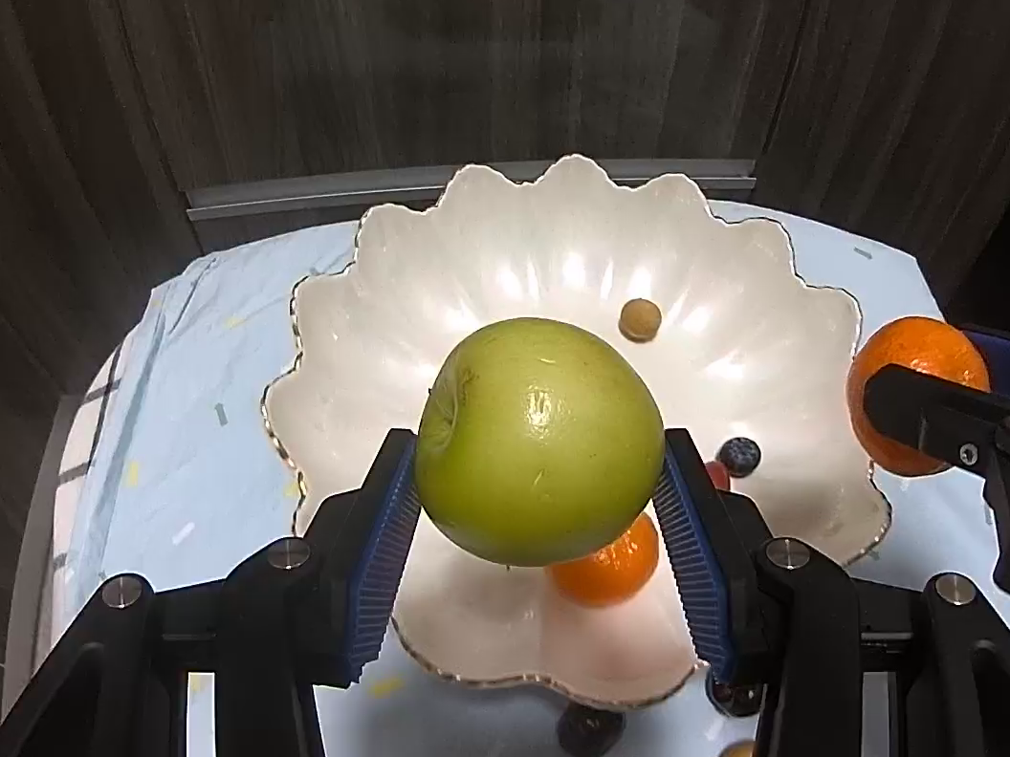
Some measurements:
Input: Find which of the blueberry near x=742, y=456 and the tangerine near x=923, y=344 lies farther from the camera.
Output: the blueberry
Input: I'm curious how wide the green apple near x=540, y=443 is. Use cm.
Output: 4.3 cm
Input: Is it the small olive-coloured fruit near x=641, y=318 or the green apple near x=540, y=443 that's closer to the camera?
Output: the green apple
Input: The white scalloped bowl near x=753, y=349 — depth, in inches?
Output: 12.4 in
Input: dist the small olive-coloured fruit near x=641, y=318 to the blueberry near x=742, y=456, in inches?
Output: 3.8 in
